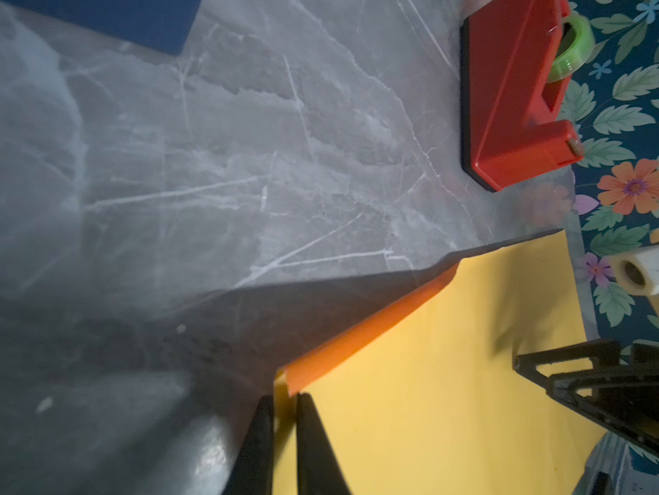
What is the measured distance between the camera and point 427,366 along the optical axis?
182mm

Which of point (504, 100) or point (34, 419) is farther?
point (504, 100)

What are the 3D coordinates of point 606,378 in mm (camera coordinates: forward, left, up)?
(210, -176, -79)

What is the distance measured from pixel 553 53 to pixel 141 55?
0.975ft

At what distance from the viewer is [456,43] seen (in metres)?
0.290

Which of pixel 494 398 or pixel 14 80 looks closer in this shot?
pixel 14 80

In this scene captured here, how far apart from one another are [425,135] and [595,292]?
1.941ft

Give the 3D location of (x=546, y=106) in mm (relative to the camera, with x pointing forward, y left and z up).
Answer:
(253, -171, 106)

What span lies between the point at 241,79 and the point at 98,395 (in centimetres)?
12.5

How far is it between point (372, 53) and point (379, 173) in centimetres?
7.8

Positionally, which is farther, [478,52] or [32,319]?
[478,52]

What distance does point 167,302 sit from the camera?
0.092 metres

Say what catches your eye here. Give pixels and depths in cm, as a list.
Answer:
- red tape dispenser (513, 94): 25.4 cm
- paper (447, 387): 19.5 cm
- navy gift box (110, 15): 8.3 cm

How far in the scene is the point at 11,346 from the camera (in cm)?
6.5

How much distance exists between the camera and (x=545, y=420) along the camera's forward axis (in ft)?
1.022

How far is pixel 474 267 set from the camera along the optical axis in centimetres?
23.7

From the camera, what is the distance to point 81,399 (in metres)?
0.073

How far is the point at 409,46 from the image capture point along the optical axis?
0.228 meters
